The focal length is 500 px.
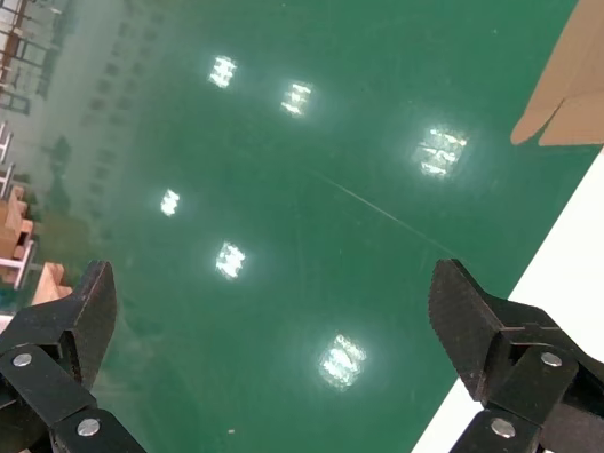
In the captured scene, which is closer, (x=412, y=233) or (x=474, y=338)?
(x=474, y=338)

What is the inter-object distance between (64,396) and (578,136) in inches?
14.41

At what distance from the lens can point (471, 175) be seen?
16.44 inches

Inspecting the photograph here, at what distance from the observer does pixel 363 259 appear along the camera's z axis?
48.1 centimetres

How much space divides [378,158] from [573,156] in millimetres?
175

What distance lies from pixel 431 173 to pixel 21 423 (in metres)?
0.399

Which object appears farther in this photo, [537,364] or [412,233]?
[412,233]

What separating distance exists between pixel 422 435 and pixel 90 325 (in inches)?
13.34

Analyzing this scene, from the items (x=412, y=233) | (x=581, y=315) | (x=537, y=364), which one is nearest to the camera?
(x=537, y=364)

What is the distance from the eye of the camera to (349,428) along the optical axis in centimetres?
45.4

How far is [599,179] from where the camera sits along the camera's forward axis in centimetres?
34.1

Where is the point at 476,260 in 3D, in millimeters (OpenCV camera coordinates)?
(132, 26, 398)

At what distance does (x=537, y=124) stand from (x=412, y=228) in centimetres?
12.4

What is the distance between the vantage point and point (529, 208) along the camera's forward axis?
375mm

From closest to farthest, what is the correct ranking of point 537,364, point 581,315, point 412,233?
point 537,364, point 581,315, point 412,233

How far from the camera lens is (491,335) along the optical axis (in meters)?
0.126

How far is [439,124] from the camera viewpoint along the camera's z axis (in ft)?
1.474

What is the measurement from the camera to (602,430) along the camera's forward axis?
10.3 centimetres

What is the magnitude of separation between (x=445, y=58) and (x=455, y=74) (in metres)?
0.021

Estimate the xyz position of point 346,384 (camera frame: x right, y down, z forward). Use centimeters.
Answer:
(4.0, 14.8, 46.7)

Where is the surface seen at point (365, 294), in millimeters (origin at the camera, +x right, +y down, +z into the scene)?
(58, 64, 471)

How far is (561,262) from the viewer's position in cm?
34.7
